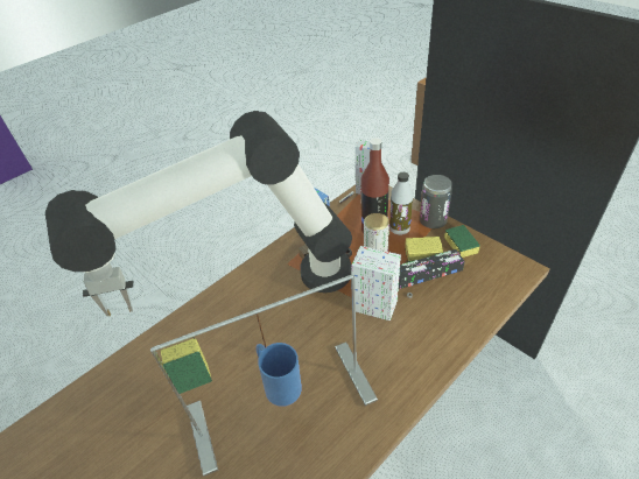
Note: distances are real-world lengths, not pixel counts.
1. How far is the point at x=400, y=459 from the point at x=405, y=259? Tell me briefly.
Best guess: 2.7 feet.
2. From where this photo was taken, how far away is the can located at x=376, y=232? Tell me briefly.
Depth: 4.1 feet.
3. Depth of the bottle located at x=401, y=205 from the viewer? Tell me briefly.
4.3 feet from the camera.
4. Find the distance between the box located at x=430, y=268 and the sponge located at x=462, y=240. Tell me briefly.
It's about 0.5 feet.
